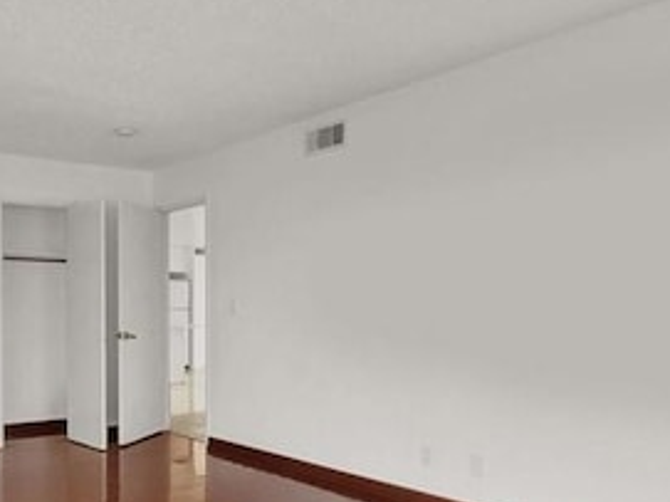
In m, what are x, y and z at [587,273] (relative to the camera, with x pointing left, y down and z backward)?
(-1.17, 0.11, -3.71)

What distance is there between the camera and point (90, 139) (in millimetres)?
5397

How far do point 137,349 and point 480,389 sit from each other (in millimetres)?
3148

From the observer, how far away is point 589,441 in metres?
3.65

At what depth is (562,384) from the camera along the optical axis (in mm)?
3759

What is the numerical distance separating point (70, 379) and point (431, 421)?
3377 millimetres

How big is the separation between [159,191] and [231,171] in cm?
116

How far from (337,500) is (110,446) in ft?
7.50

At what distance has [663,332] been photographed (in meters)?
3.45

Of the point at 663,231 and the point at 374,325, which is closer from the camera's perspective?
the point at 663,231

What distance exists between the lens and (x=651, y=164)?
3530mm

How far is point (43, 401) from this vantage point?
629cm

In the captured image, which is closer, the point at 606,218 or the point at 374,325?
the point at 606,218

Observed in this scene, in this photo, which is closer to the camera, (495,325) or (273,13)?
(273,13)

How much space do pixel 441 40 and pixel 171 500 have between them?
10.0 feet

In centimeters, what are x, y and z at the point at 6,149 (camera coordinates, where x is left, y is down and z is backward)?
(273, -85, -559)

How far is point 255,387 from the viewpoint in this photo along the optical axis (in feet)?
17.9

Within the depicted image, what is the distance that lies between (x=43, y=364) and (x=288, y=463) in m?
2.70

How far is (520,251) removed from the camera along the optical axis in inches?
156

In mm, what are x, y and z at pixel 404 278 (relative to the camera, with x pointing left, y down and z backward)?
(-387, 170, -4501)

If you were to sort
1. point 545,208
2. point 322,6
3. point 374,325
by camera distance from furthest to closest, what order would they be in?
point 374,325 → point 545,208 → point 322,6

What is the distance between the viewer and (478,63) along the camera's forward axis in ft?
13.8

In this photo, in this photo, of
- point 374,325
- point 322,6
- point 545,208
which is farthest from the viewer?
point 374,325
